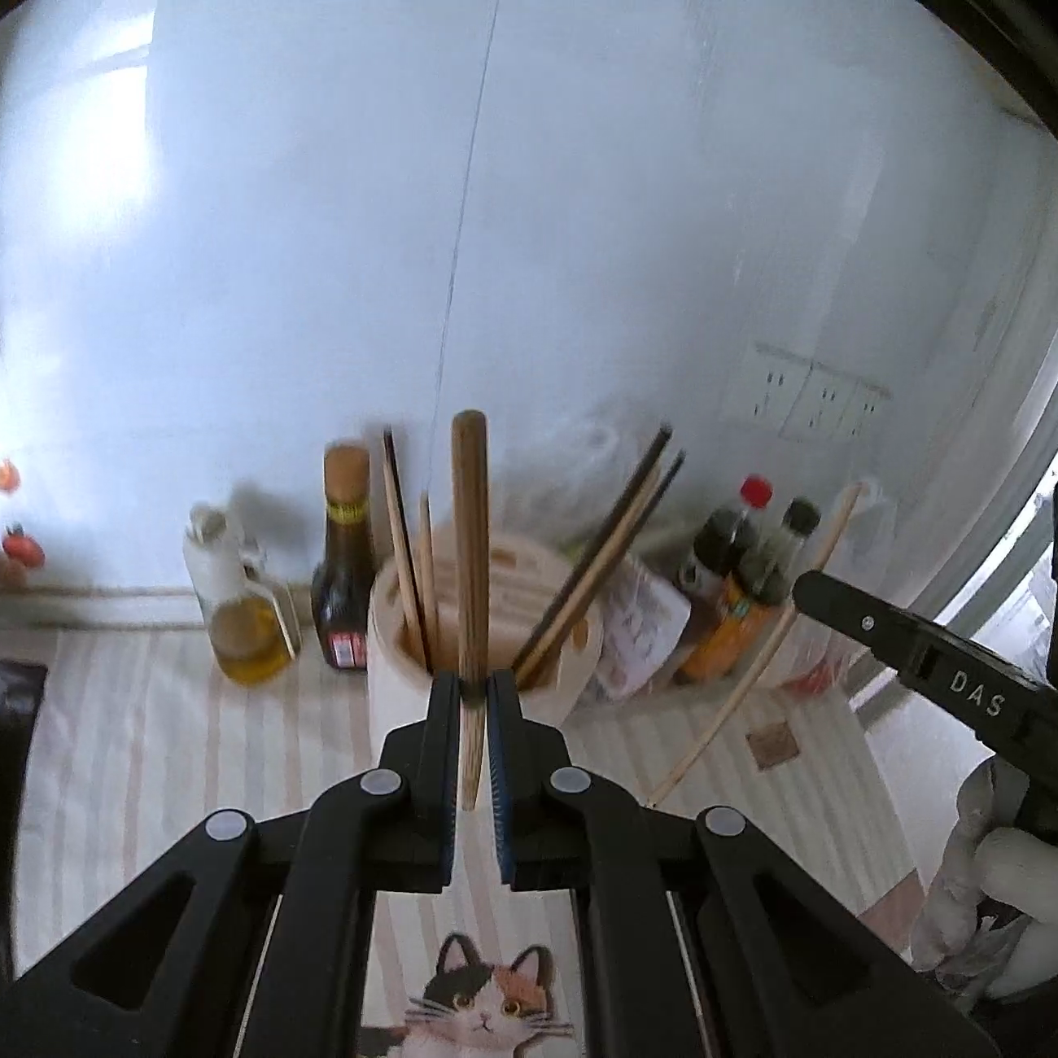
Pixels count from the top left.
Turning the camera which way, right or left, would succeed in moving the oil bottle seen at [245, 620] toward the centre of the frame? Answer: Left.
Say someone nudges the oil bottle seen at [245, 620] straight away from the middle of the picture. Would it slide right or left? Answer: Left.
